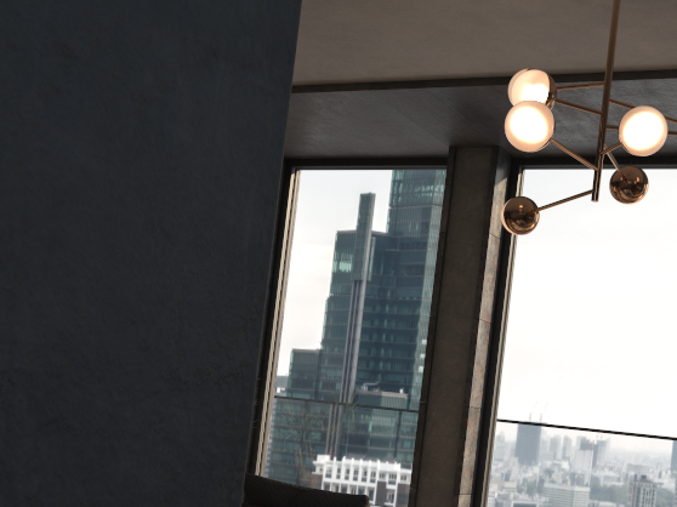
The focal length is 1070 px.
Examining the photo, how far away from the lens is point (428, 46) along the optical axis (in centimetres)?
594

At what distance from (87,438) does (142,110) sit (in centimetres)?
21

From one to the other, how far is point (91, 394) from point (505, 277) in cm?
696

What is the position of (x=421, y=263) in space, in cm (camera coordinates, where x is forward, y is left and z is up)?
(792, -61, -8)

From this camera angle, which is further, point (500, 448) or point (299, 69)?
point (500, 448)

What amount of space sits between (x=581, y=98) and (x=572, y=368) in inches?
75.0

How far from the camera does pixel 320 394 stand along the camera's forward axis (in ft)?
26.7

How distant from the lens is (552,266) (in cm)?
739

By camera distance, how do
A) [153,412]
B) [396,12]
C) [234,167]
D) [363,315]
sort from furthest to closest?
1. [363,315]
2. [396,12]
3. [234,167]
4. [153,412]

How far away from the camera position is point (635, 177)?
5152 mm

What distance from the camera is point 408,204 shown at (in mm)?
8077

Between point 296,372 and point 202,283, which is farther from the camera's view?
point 296,372

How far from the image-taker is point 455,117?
22.8 feet

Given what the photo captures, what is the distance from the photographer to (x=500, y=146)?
7.46 meters

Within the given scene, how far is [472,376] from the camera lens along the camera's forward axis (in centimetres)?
721

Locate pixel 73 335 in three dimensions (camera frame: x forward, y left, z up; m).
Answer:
(0.66, 0.16, -0.05)

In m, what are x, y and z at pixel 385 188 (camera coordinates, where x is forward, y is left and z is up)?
(8.20, -0.36, 0.48)

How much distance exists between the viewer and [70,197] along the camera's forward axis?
0.66 meters

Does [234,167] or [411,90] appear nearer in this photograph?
[234,167]

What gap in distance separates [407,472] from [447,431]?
0.59 metres

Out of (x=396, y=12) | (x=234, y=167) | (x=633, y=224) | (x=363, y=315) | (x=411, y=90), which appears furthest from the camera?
(x=363, y=315)

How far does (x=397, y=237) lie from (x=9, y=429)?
747 cm

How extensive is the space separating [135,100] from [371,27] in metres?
5.21
